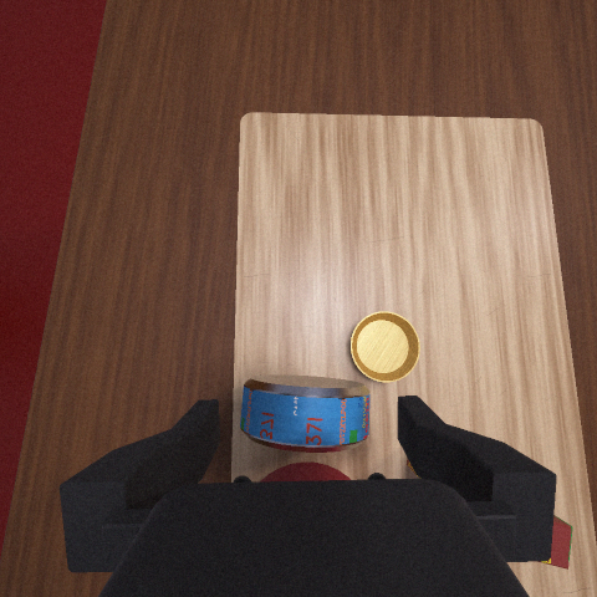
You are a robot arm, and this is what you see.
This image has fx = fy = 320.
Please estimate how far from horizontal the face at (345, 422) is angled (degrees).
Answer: 30 deg
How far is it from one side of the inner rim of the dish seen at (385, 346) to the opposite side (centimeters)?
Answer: 5.4 cm
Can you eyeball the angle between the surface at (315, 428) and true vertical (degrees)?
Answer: 84 deg
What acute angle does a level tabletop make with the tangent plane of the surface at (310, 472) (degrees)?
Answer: 90 deg
